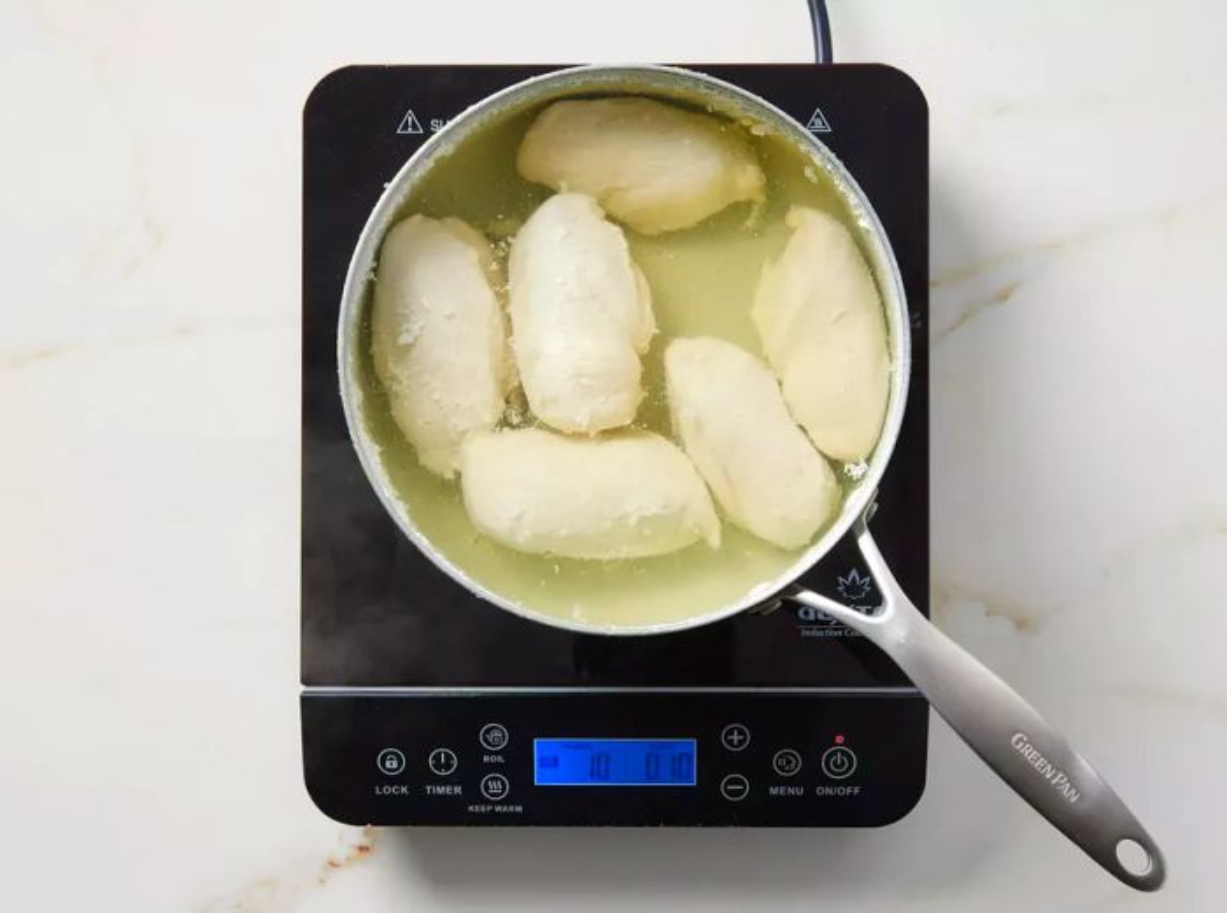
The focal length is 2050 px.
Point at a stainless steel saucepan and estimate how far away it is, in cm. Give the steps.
Position in the image: (893, 621)
Opposite edges: (458, 116), (1152, 887)
Apparent span = sqrt((1152 - 458)^2 + (887 - 116)^2) = 1037 px
Real span ≈ 41.9 cm
Depth = focal length * real span / apparent span = 2050 * 41.9 / 1037 = 82.8 cm
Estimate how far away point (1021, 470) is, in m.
0.98
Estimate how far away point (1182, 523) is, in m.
0.99
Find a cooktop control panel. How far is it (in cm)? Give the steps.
Position in the image: (614, 761)
Opposite edges: (309, 756), (919, 766)
Apparent span = sqrt((919 - 309)^2 + (766 - 756)^2) = 610 px
Real span ≈ 28.0 cm
Depth = focal length * real span / apparent span = 2050 * 28.0 / 610 = 94.1 cm
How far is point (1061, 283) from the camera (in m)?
0.99
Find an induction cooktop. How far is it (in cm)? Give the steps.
Position in the image: (560, 691)
Opposite edges: (539, 70), (623, 822)
Apparent span = sqrt((623 - 539)^2 + (822 - 70)^2) = 757 px
Real span ≈ 34.8 cm
Depth = focal length * real span / apparent span = 2050 * 34.8 / 757 = 94.2 cm
